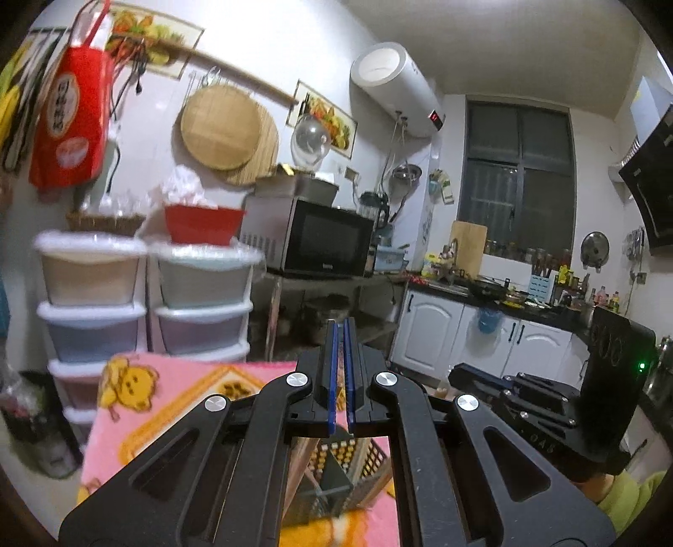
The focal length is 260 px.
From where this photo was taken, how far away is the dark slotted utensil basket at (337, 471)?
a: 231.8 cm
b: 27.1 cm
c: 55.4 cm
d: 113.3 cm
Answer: b
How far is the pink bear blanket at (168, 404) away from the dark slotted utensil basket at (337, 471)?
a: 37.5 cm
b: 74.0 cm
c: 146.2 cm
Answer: a
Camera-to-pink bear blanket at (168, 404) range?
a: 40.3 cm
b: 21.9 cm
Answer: a
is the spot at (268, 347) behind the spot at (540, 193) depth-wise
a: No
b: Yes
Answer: a
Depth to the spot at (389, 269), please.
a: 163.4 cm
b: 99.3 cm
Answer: a
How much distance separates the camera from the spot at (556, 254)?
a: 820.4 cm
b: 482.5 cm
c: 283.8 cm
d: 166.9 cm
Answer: d
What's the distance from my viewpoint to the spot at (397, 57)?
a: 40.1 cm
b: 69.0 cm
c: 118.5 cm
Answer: c
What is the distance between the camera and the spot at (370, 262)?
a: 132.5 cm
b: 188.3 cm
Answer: a
